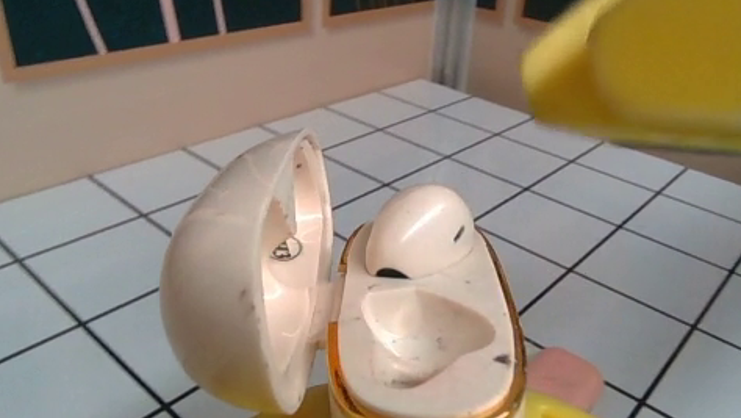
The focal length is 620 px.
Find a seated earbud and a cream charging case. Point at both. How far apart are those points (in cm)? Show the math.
Seated earbud: at (425, 226), depth ≈ 8.4 cm
Cream charging case: at (425, 351), depth ≈ 7.2 cm
Offset across the image ≈ 1.4 cm
Depth offset = 8.4 - 7.2 = 1.2 cm
Straight-line distance = sqrt(offset across the image^2 + depth offset^2) = sqrt(1.4^2 + 1.2^2) = 1.8 cm
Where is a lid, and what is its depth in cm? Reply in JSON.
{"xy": [244, 284], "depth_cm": 5.9}
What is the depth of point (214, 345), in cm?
6.0
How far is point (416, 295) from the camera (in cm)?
7.8
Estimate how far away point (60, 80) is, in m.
0.530
